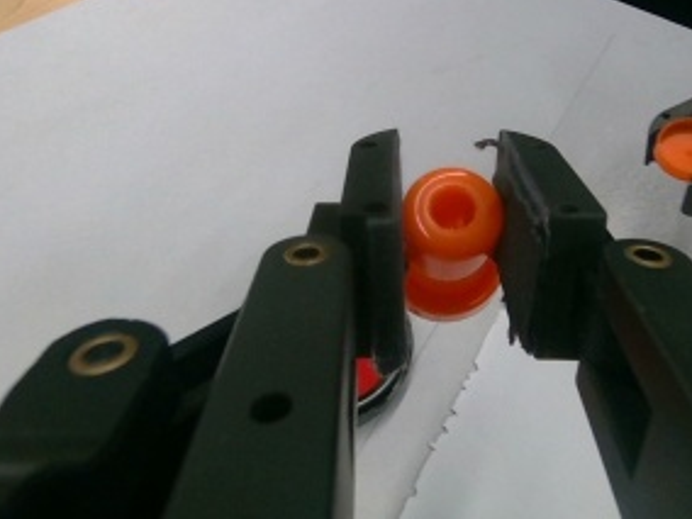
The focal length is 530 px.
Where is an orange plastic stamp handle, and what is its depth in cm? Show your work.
Location: (451, 201)
Edge pixels: (453, 169), (453, 320)
Size in pixels = 320 - 169 = 151 px
Real size ≈ 3.0 cm
Depth = focal length × real size / size in pixels = 530 × 3.0 / 151 = 10.5 cm
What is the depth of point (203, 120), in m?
0.283
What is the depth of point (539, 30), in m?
0.401
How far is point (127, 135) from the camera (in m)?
0.268
